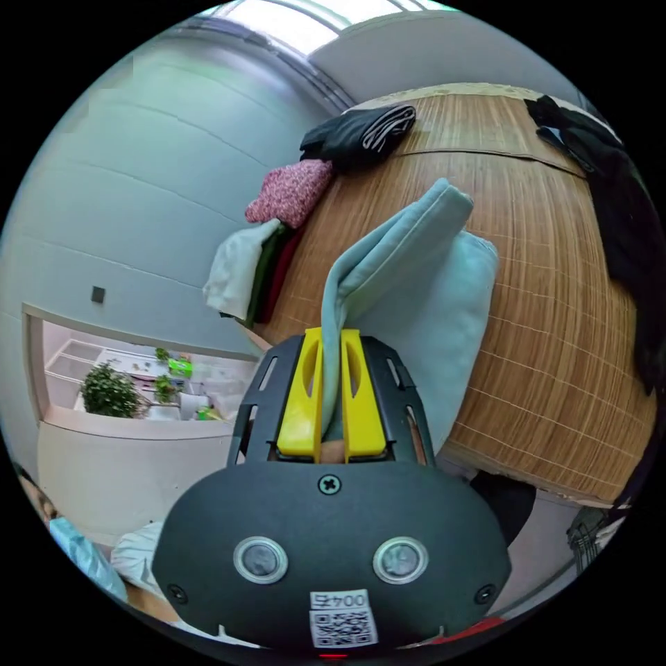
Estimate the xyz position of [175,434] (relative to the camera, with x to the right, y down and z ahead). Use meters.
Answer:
(-1.381, 0.849, 1.220)

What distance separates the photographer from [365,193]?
498 mm

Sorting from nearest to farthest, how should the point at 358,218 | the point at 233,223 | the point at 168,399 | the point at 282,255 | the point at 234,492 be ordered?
1. the point at 234,492
2. the point at 358,218
3. the point at 282,255
4. the point at 233,223
5. the point at 168,399

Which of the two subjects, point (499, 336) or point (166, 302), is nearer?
point (499, 336)

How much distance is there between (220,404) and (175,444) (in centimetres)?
108.3

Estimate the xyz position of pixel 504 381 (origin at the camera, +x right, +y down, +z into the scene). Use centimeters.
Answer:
(27.9, 7.2, 23.6)

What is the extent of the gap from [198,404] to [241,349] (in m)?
1.26

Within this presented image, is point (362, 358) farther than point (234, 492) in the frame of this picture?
Yes

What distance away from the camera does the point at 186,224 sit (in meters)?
0.90

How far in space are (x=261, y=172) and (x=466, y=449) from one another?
6.112ft

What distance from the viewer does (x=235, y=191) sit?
1042 mm

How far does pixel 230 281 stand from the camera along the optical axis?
577mm

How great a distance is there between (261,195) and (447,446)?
37.88 inches

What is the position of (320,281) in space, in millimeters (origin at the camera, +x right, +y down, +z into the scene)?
(-37, -161, 536)

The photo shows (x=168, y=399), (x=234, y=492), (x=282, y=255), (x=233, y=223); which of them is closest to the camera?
(x=234, y=492)

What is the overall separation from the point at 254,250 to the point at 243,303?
0.17 m

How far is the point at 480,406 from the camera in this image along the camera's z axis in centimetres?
25.2

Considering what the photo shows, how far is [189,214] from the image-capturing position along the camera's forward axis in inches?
34.91

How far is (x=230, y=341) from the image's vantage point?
139.8cm

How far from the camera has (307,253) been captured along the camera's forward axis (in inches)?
23.90

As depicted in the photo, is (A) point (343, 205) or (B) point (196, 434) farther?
(B) point (196, 434)

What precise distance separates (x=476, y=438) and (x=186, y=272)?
5.080 ft

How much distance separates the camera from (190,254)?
3.258ft
